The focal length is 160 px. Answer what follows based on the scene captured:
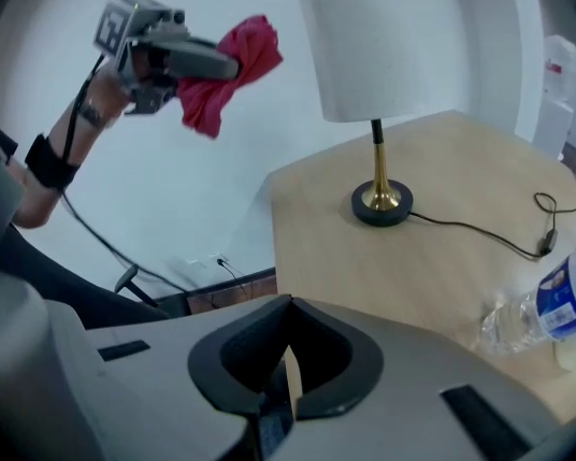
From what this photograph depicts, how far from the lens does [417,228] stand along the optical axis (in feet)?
0.861

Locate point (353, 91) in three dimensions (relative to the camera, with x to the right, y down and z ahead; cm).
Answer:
(7.3, -15.5, 13.6)

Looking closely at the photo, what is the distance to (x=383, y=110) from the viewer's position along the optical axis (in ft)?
0.446

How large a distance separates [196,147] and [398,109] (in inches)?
27.97

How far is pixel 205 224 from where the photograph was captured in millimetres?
871

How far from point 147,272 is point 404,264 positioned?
1.708 metres

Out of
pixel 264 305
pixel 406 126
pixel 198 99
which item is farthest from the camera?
pixel 406 126

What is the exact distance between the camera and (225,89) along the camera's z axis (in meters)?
0.128

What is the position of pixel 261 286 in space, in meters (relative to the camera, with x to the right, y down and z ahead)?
(-0.215, 0.457, 1.294)

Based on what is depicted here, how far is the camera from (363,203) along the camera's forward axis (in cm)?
32.5

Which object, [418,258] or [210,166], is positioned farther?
[210,166]

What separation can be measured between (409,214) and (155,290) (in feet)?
6.877

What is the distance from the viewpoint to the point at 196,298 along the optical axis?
58.01 inches

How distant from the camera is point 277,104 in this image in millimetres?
493

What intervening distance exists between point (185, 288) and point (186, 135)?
1.362m

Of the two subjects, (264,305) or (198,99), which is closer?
(264,305)

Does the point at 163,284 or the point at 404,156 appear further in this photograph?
the point at 163,284

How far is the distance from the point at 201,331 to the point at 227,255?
109.1 cm

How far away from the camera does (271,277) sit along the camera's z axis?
4.283ft

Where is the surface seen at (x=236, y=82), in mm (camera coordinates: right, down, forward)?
(-56, -154, 126)

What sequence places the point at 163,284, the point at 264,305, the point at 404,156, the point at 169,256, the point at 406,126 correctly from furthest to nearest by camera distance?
the point at 163,284 > the point at 169,256 > the point at 406,126 > the point at 404,156 > the point at 264,305

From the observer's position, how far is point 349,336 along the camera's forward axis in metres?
0.063

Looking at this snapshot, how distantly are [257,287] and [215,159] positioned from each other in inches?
40.39
